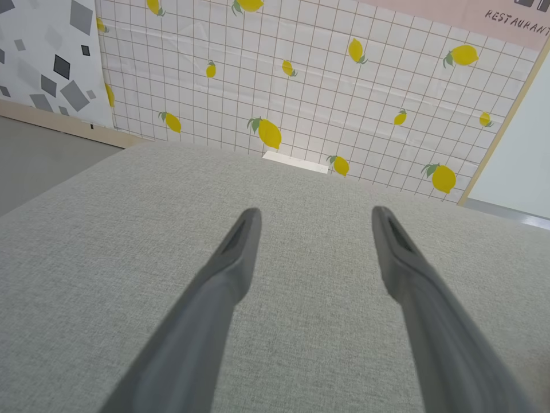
Query: Estimate the camera's range to the lemon-patterned wall at 311,85. No need to be exact. Reply in plain English.
Result: From the viewpoint of this photo, the lemon-patterned wall at 311,85 is 0.80m away.
Query: Looking at this photo, would you say pixel 522,376 is nearer to the camera than pixel 519,90? (Y/N)
Result: Y.
Query: am i right that pixel 452,81 is further from camera than pixel 11,31
(Y/N)
Result: N.
